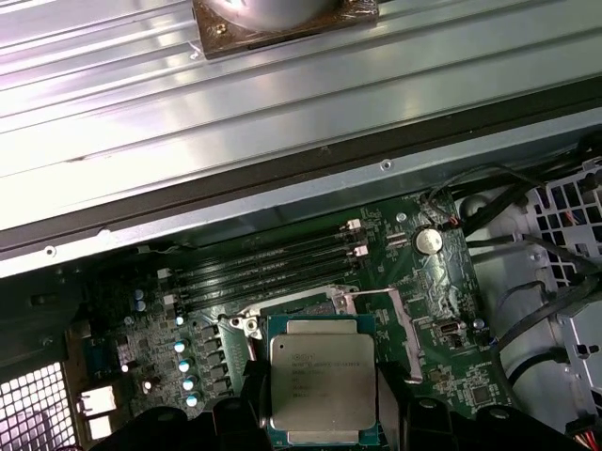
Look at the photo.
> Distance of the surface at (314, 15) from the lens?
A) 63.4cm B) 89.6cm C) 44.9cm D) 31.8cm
D) 31.8cm
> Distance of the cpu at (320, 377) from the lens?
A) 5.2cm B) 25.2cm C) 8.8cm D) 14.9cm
D) 14.9cm
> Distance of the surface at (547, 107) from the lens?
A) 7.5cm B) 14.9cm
B) 14.9cm
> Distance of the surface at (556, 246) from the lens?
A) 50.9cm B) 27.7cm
B) 27.7cm
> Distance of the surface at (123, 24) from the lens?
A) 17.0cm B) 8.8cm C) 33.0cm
C) 33.0cm
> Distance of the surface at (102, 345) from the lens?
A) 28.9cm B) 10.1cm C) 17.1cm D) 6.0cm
A) 28.9cm
